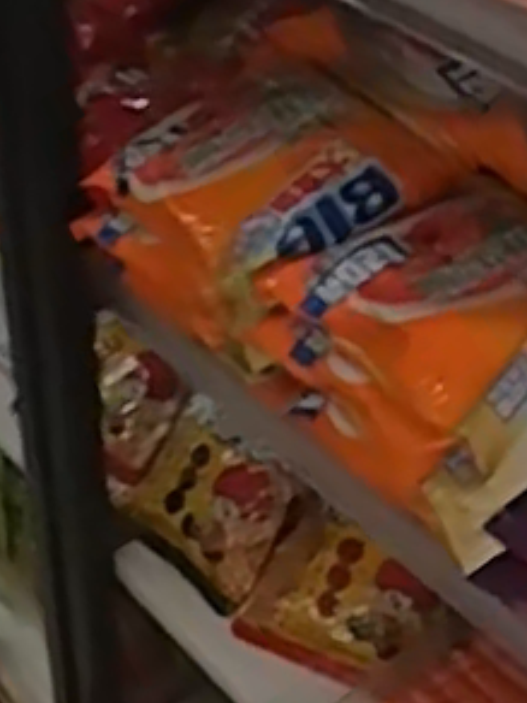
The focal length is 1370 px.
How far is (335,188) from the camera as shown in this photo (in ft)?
2.418

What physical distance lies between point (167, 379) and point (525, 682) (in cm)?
39.4

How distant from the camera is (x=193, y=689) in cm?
121.7

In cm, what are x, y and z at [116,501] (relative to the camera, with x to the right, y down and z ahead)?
(-11.8, 12.0, 112.1)

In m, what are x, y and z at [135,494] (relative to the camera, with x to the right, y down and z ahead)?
(-0.103, 0.115, 1.122)

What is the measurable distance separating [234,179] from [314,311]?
112mm

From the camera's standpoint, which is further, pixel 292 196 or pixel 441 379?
pixel 292 196

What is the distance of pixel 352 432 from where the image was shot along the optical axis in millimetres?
735

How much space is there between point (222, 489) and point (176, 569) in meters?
0.070

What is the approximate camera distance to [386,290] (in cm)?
68.0

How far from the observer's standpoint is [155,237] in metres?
0.800

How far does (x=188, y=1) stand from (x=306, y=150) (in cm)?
27.5

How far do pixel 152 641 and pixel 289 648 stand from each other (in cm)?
21.2

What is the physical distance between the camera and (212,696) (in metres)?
1.233

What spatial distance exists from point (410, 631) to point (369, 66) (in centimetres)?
41.4

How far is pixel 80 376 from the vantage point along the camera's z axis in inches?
40.04

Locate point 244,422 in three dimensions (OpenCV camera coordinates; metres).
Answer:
(-0.015, 0.055, 1.087)

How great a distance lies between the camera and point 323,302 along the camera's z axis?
68.6 centimetres

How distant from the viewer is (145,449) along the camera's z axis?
1136 millimetres
